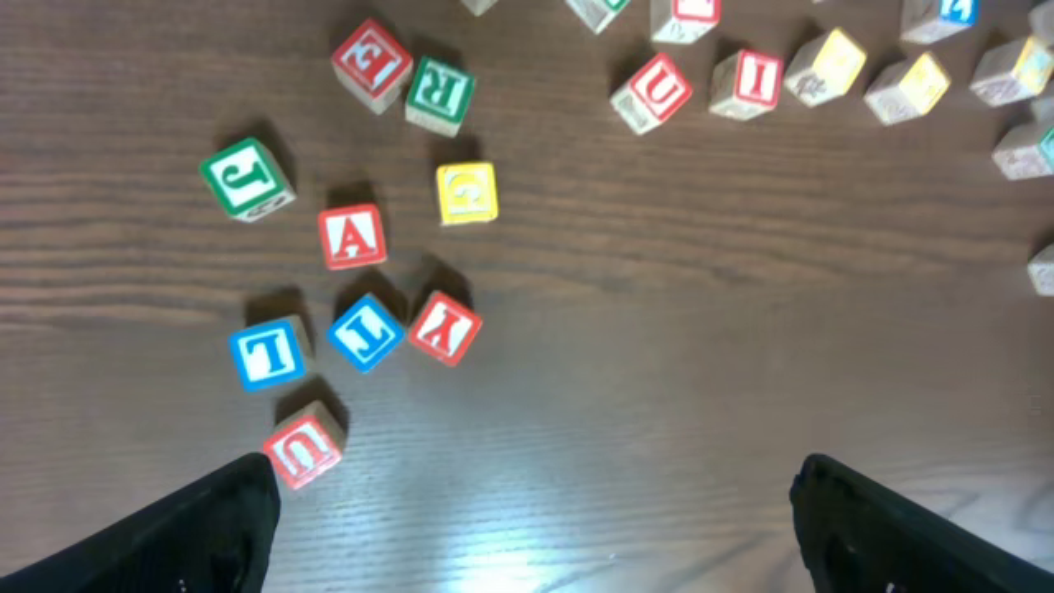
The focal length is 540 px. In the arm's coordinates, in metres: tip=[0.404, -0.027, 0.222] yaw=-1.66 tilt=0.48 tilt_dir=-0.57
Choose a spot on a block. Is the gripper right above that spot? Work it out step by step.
Block: at (242, 175)
Spot straight below the gripper: (440, 346)
Gap right in the picture: about -0.098 m
Gap up in the picture: about 0.087 m
Picture right, in the arm's axes = (cos(yaw), sin(yaw)) = (cos(-1.66), sin(-1.66)) = (-0.089, -0.996)
Picture up, in the arm's axes = (-sin(yaw), cos(yaw)) = (0.996, -0.089)
Move = gap right * picture right + gap up * picture up = -0.098 * (-0.089, -0.996) + 0.087 * (0.996, -0.089) = (0.095, 0.090) m
Goal = tip + move = (0.404, -0.027) + (0.095, 0.090) = (0.499, 0.063) m
Distance to move = sqrt(0.095^2 + 0.090^2) = 0.131 m
Lined up (within 0.02 m)? 0.131 >= 0.02, so no
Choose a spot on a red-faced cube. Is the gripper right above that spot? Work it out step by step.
Red-faced cube: at (652, 96)
Spot straight below the gripper: (440, 346)
Gap right in the picture: about 0.119 m
Gap up in the picture: about 0.143 m
Picture right, in the arm's axes = (cos(yaw), sin(yaw)) = (cos(-1.66), sin(-1.66)) = (-0.089, -0.996)
Picture up, in the arm's axes = (-sin(yaw), cos(yaw)) = (0.996, -0.089)
Move = gap right * picture right + gap up * picture up = 0.119 * (-0.089, -0.996) + 0.143 * (0.996, -0.089) = (0.132, -0.131) m
Goal = tip + move = (0.404, -0.027) + (0.132, -0.131) = (0.536, -0.158) m
Distance to move = sqrt(0.132^2 + (-0.131)^2) = 0.186 m
Lined up (within 0.02 m)? 0.186 >= 0.02, so no
